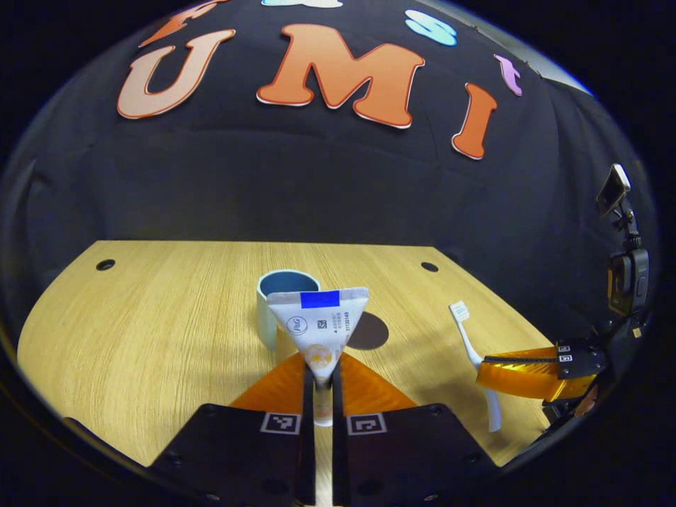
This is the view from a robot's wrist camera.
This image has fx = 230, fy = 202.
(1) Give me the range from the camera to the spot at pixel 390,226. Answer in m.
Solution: 0.657 m
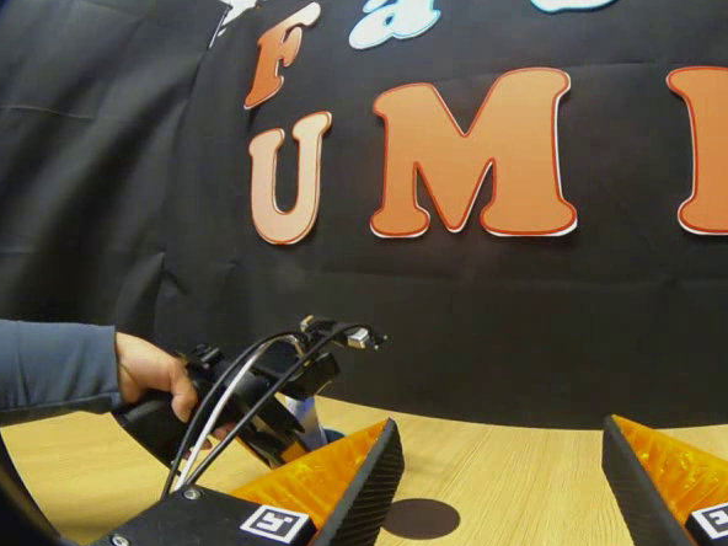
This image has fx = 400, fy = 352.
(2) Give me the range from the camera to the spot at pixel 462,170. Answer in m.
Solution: 0.598 m
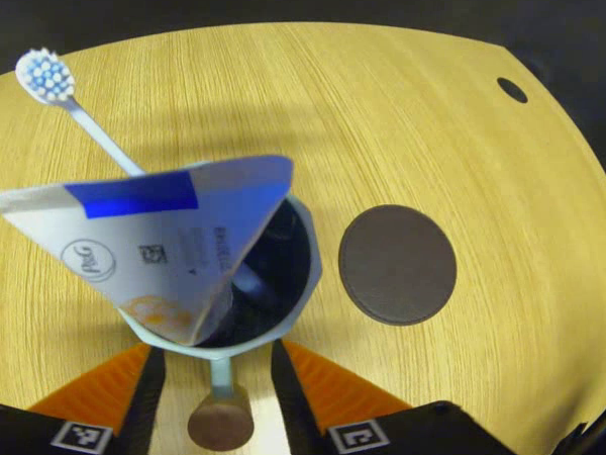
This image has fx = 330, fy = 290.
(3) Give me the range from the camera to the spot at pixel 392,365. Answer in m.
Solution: 0.250 m
